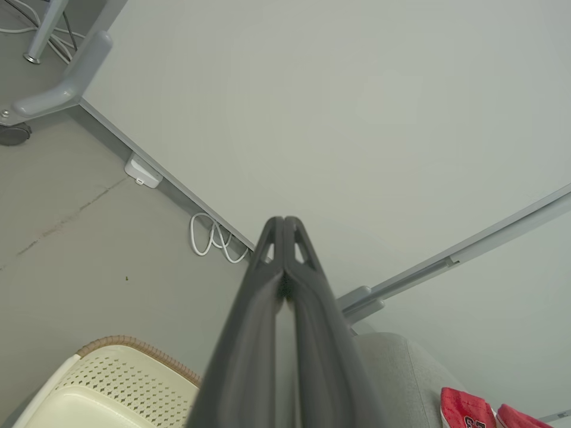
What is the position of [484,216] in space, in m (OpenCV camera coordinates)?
(0.528, 0.006, 0.756)

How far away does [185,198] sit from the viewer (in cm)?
88.5

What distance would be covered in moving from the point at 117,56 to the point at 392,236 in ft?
2.656

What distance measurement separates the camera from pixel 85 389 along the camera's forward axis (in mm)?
438

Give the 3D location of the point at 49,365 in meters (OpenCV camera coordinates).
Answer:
(-0.354, 0.229, 0.436)

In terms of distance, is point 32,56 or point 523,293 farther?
point 523,293

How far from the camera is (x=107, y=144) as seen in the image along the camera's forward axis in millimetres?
767

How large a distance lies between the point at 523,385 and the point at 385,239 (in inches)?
38.45

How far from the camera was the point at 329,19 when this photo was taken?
55.4cm

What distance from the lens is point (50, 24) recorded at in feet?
2.257

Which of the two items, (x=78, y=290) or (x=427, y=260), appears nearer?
(x=78, y=290)

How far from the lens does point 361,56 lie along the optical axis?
584mm

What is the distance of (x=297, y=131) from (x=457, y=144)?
0.374m

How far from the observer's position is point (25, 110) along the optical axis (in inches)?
21.89

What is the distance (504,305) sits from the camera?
91.6 cm

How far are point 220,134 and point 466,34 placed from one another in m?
0.560

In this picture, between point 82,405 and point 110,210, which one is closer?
point 82,405

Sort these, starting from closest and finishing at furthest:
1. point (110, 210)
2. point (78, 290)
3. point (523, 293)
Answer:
point (78, 290) → point (110, 210) → point (523, 293)

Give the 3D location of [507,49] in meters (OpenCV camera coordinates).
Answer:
(0.443, -0.329, 0.548)

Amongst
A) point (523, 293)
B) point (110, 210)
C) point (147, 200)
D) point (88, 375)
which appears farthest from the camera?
point (523, 293)

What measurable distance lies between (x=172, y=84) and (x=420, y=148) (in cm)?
59.1

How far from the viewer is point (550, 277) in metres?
0.837

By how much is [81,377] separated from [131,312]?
16.2cm
